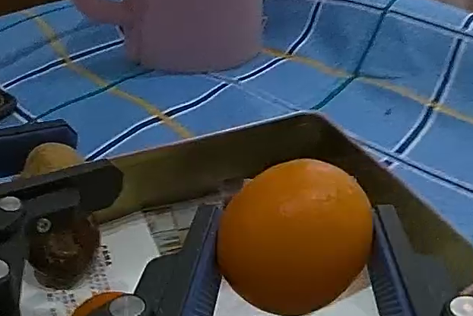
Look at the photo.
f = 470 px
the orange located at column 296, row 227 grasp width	3.8 cm
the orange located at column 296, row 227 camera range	9.9 cm
